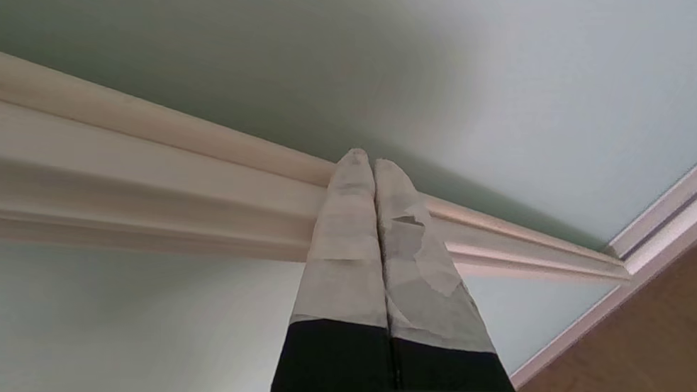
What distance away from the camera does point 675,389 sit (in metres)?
0.61

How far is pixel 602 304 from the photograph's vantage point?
64.7 centimetres

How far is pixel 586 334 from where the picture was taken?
68.0cm

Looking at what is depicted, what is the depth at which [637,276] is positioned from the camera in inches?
25.04

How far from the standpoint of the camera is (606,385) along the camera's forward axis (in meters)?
0.65

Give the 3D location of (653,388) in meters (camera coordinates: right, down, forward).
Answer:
(0.402, 0.254, 0.619)

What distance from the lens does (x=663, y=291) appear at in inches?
25.29

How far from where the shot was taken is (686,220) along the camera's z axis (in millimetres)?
571

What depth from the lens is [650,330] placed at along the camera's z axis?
638 millimetres

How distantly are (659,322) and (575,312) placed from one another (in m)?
0.11

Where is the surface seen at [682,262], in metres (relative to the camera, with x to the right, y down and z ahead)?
(0.454, 0.091, 0.640)

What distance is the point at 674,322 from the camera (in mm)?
627

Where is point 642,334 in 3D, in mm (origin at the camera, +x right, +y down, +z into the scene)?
(401, 191, 642)
